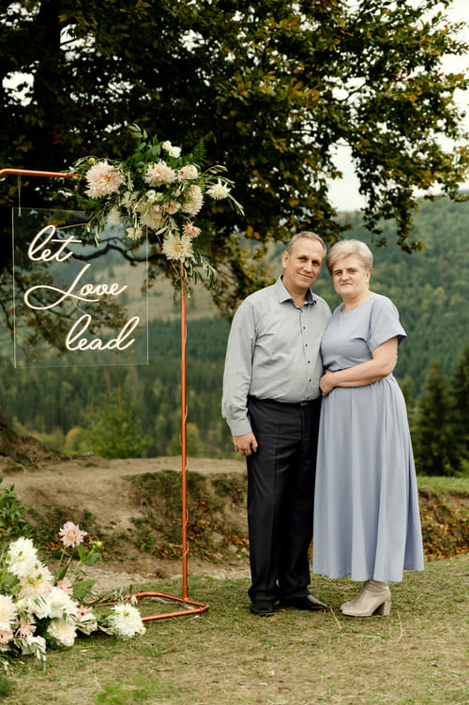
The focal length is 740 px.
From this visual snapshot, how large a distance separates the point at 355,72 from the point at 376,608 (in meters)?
6.23

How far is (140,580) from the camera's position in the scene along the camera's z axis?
7078 mm

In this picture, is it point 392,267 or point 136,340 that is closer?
point 136,340

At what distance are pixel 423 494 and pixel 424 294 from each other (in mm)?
26794

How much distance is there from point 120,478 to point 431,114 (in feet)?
18.2

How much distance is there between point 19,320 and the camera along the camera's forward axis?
16.9 ft

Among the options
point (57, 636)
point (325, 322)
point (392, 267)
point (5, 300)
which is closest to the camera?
point (57, 636)

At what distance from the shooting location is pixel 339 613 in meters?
4.36

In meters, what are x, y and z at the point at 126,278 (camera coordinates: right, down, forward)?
(-0.71, -0.48, 4.82)

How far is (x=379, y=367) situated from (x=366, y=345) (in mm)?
162

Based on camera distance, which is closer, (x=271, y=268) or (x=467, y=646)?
(x=467, y=646)

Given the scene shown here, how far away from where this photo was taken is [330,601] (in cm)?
471

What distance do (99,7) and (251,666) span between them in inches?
238

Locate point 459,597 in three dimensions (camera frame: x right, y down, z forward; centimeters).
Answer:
(145, 158, 476)

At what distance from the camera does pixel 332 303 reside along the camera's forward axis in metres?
20.4

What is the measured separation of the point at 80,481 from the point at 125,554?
1.18 m

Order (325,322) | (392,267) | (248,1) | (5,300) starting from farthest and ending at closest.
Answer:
(392,267) → (5,300) → (248,1) → (325,322)

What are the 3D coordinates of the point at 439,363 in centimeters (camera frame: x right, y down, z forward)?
(736, 40, 2645)

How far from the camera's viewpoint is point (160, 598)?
190 inches

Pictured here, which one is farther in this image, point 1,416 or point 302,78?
point 1,416

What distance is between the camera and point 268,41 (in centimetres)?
754

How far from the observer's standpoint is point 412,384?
29.3m

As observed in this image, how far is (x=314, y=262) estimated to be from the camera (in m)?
4.28
